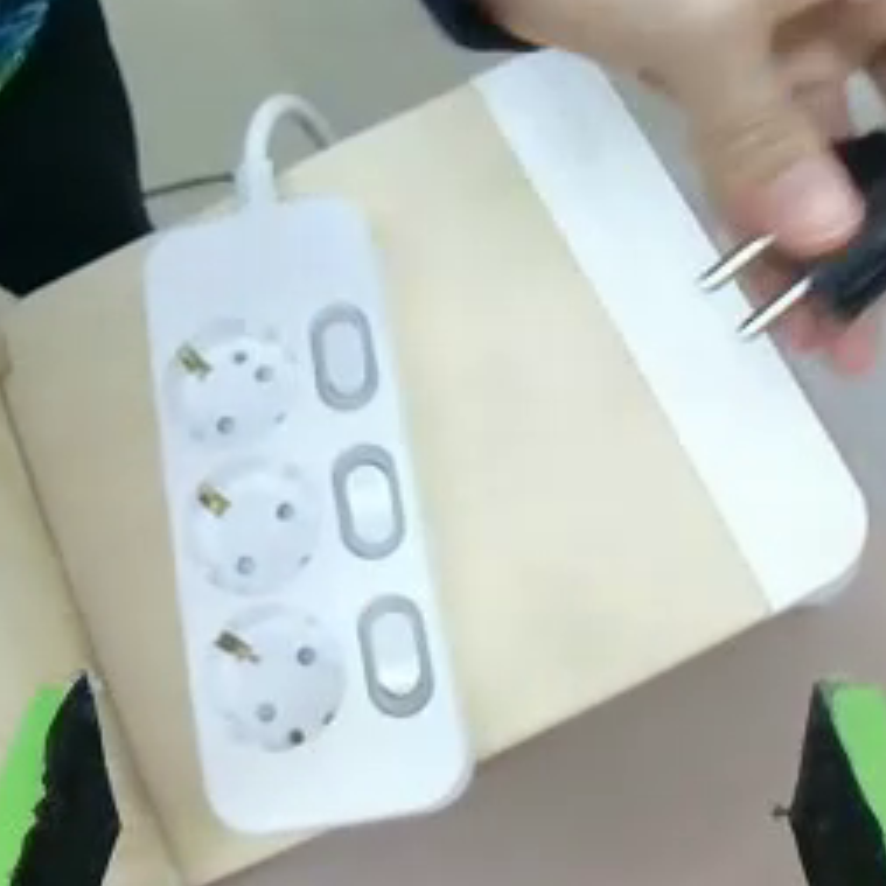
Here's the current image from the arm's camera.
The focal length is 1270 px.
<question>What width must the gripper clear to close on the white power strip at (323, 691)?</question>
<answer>2.9 inches</answer>
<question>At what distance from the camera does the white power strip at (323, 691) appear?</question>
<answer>14.0 inches</answer>
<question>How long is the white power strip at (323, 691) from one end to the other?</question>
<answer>7.5 inches</answer>
